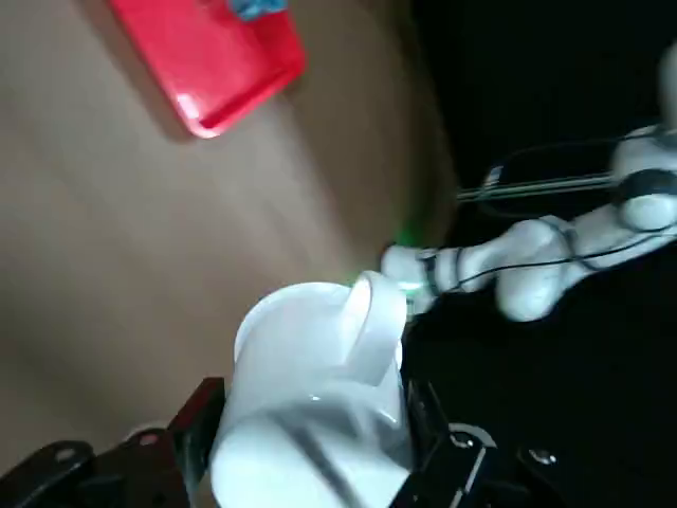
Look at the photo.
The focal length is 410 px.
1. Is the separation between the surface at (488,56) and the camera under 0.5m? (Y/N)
N
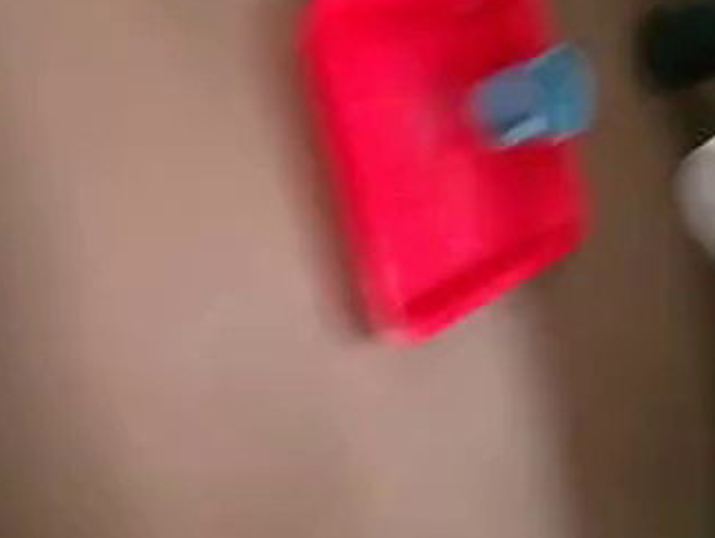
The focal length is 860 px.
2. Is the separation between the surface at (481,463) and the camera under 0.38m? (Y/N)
N
